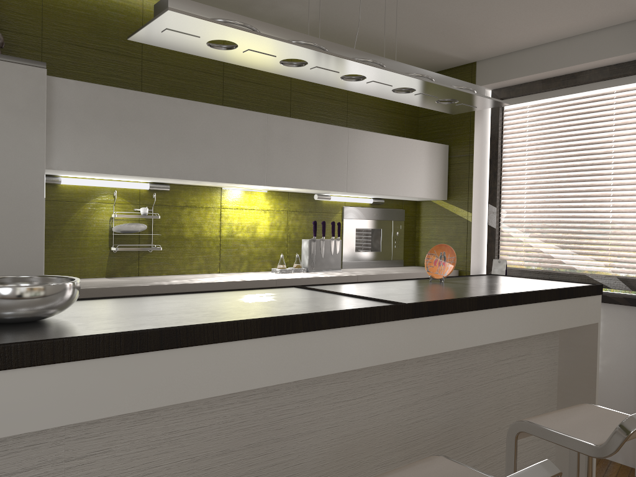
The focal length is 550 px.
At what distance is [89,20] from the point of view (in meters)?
2.96

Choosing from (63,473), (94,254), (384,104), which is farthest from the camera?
(384,104)

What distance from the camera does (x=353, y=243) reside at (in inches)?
164

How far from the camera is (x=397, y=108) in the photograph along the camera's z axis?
14.6 ft

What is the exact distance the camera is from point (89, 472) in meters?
1.46

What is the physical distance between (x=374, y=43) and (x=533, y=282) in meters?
1.96

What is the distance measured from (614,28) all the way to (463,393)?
2478mm

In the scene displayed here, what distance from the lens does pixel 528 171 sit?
1237 cm

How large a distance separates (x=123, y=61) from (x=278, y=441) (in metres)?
2.28

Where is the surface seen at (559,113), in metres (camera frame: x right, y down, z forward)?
(5.40, -2.79, 12.33)

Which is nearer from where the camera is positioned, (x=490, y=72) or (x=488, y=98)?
(x=488, y=98)

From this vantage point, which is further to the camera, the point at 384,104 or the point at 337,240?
the point at 384,104

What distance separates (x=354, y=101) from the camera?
164 inches

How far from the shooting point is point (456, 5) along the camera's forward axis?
3.12m

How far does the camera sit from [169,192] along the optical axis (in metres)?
3.27

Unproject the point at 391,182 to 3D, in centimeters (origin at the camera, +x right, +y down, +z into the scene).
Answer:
(53, -40, 396)

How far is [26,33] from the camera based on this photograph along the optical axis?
9.09 feet

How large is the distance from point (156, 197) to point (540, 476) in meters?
2.57

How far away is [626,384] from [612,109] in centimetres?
174

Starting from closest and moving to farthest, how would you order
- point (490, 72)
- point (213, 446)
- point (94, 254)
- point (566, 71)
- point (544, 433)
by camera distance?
point (213, 446) < point (544, 433) < point (94, 254) < point (566, 71) < point (490, 72)

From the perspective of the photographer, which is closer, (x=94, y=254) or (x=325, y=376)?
(x=325, y=376)

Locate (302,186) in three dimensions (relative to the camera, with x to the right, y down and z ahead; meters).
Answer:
(-0.10, -0.33, 3.46)

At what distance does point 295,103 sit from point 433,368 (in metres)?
2.20
